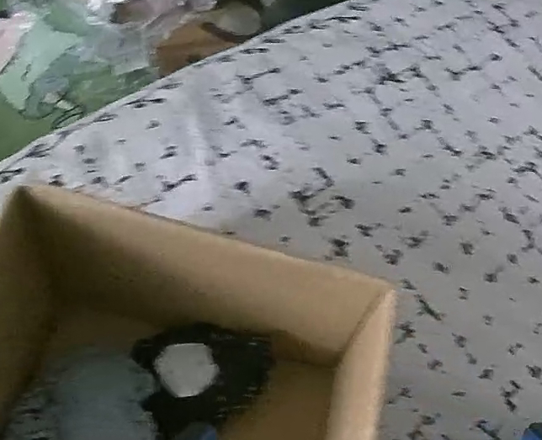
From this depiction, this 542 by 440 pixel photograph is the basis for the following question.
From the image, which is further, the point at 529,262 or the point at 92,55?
the point at 92,55

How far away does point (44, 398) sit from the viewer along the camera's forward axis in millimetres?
247

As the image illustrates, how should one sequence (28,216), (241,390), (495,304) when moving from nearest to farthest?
(28,216) < (241,390) < (495,304)

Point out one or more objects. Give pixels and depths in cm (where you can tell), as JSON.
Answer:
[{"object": "open cardboard box", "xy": [352, 398]}, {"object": "patterned bedspread", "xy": [507, 161], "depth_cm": 37.3}]

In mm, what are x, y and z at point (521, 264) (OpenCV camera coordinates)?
(141, 24, 335)

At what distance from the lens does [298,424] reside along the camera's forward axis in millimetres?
271

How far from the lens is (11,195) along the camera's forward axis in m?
0.22

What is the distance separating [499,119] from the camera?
1.266 ft

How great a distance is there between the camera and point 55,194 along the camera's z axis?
225 millimetres

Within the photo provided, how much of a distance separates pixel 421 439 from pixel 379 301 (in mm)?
103

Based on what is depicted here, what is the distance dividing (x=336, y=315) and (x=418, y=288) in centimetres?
9.8

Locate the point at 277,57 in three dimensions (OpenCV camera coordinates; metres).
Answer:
(0.002, -0.101, 0.382)

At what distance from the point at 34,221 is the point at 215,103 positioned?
5.97 inches

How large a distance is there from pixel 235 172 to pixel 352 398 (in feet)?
0.50

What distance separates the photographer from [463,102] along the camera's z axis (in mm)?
389

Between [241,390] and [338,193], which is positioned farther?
[338,193]

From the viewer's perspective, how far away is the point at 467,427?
0.28 m

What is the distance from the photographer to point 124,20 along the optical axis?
0.96 metres
